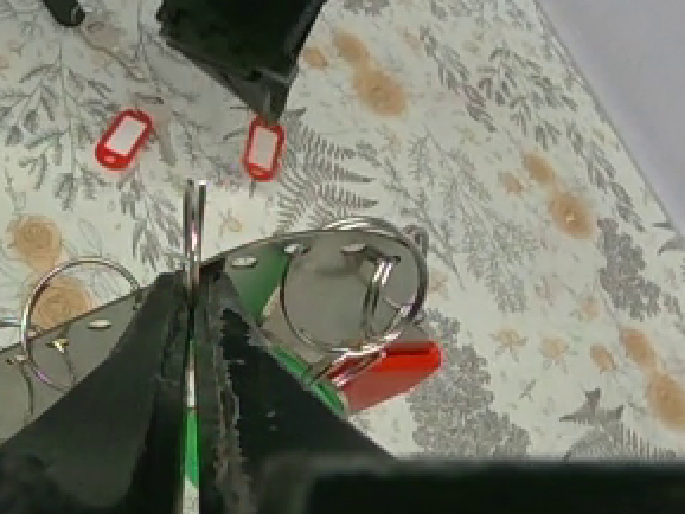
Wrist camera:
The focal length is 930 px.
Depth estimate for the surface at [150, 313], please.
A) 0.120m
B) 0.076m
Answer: A)
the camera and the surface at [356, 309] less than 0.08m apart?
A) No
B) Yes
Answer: A)
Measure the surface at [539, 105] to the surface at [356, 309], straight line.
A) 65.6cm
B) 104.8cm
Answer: A)
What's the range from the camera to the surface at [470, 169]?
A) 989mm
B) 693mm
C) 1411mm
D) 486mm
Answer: B)
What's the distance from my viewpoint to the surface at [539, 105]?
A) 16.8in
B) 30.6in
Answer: B)
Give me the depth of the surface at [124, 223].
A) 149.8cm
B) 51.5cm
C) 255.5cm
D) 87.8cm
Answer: B)
